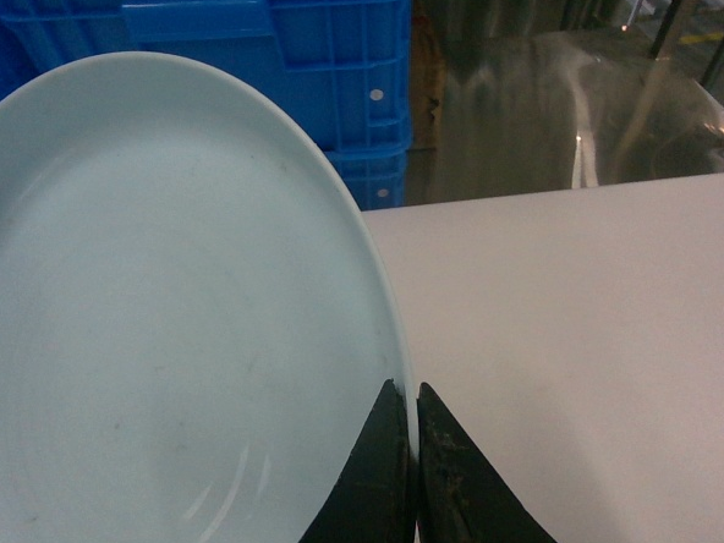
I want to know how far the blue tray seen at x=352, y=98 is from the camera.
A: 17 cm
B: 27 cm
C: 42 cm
C
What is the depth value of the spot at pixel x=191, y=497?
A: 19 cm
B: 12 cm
B
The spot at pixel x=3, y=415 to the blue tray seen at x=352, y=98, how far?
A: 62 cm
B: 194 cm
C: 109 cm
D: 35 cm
D
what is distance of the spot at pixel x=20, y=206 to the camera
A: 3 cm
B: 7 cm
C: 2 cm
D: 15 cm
D
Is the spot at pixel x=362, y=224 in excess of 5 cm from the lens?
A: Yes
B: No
A
